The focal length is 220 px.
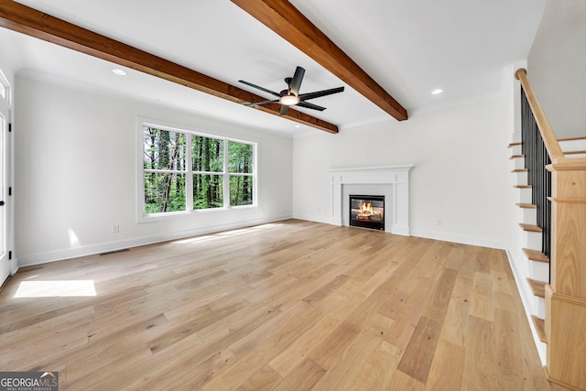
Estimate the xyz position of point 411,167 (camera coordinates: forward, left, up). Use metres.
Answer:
(4.31, -2.35, 0.56)

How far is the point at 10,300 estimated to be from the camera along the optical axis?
6.63 feet

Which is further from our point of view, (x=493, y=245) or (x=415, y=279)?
(x=493, y=245)

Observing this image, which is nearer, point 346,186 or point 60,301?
point 60,301

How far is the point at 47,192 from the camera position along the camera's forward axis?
3.02m

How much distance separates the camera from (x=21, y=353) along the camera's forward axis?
1.38 meters

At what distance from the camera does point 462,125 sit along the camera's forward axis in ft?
12.6

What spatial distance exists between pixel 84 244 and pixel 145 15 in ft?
10.8

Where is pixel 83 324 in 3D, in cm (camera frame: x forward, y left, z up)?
(168, 162, -100)

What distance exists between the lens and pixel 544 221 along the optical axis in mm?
1659

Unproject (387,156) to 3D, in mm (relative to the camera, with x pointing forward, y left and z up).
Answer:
(4773, -2081, 865)

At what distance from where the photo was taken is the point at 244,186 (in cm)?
571

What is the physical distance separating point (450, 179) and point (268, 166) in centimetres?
414

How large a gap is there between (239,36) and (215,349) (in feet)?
9.02

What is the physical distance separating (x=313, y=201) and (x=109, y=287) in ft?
15.5

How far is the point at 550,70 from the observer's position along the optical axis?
99.5 inches

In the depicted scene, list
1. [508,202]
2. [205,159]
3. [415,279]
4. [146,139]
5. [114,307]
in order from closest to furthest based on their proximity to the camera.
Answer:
[114,307]
[415,279]
[508,202]
[146,139]
[205,159]

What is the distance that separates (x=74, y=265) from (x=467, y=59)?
5708 millimetres

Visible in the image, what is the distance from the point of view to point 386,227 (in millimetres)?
4746

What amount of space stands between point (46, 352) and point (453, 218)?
5.21 metres

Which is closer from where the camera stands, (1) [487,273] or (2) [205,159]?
(1) [487,273]

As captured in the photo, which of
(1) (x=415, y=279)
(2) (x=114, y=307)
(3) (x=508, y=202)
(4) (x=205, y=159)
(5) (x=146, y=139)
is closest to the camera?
(2) (x=114, y=307)

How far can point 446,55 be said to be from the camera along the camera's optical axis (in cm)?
258
